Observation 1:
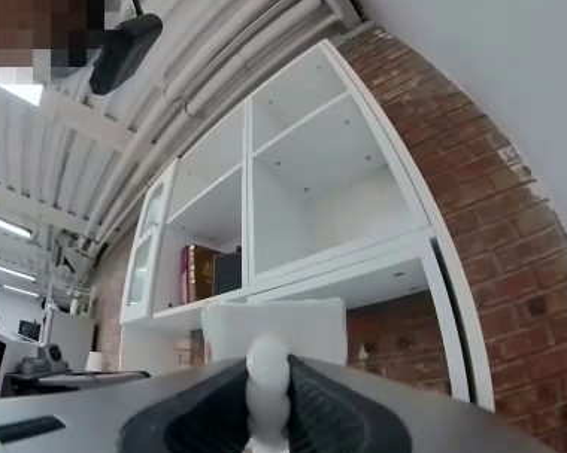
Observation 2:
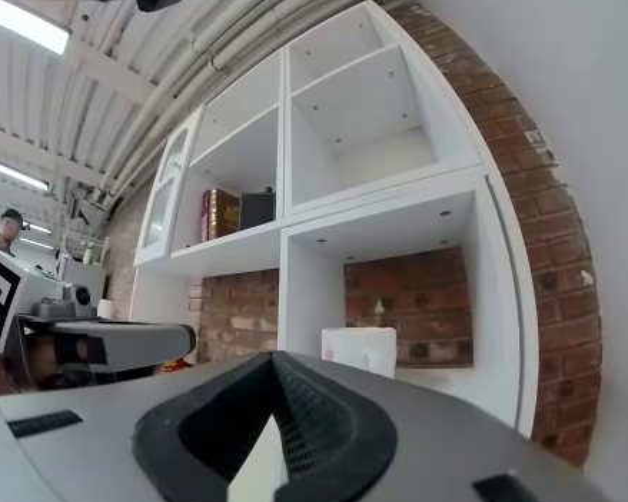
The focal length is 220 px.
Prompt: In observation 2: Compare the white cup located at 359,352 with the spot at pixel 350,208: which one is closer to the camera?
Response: white cup located at 359,352

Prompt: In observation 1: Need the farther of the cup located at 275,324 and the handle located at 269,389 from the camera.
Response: cup

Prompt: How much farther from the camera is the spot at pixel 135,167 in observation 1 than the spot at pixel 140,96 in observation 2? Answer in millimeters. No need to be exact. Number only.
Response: 587

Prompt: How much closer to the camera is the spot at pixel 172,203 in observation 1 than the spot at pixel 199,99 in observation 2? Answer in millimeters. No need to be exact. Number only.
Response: 448

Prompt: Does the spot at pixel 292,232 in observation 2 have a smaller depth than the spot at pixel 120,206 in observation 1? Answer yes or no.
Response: yes

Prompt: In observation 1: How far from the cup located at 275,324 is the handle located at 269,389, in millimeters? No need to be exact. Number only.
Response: 35

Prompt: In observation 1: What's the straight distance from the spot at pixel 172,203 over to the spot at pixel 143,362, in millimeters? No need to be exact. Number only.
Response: 643

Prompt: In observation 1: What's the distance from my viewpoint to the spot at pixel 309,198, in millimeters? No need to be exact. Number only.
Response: 667

